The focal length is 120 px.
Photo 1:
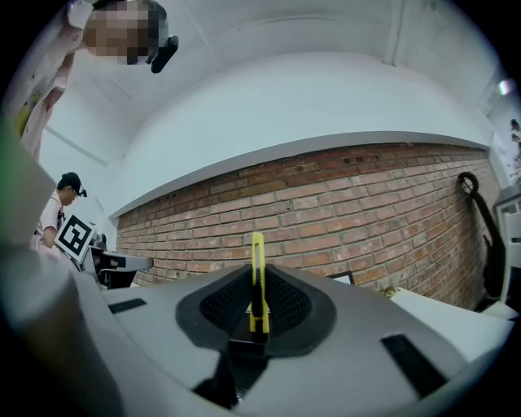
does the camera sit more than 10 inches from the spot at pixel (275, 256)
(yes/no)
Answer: Yes.
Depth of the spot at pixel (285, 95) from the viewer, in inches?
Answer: 22.7
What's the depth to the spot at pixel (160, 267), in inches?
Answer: 24.5
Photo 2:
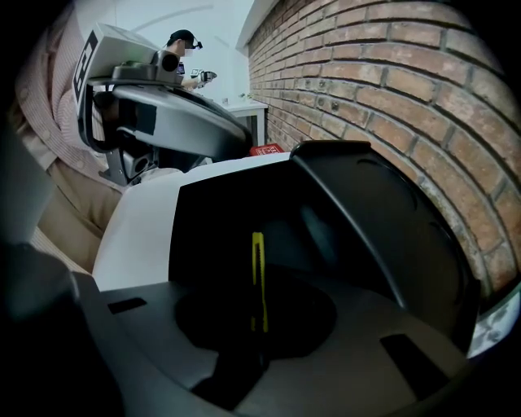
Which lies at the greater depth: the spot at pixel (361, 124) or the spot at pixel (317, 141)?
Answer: spot at pixel (361, 124)
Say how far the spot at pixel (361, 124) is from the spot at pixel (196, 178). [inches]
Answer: 16.1
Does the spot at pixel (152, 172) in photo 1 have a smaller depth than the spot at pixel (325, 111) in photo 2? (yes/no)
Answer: No.
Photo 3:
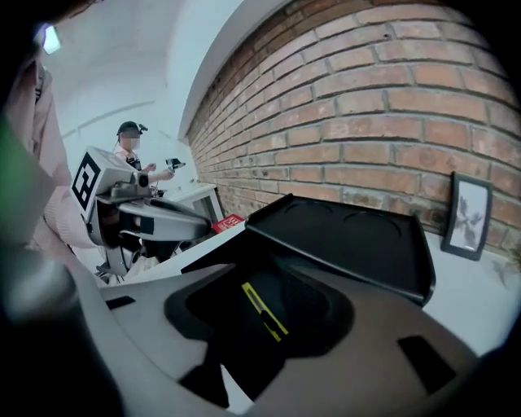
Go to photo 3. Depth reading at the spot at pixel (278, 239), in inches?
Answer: 6.2
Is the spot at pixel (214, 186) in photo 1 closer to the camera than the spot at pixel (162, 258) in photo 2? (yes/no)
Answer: No.
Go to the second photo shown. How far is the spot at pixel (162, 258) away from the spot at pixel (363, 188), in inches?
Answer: 9.2
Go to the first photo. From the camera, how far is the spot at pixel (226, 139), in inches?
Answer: 22.1
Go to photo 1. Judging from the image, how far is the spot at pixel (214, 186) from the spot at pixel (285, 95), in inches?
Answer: 27.4
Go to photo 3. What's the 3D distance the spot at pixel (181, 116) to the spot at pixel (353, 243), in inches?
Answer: 51.7
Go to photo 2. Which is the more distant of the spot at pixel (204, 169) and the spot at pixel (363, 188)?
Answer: spot at pixel (204, 169)
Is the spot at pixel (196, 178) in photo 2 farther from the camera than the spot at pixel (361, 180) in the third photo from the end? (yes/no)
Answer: No.
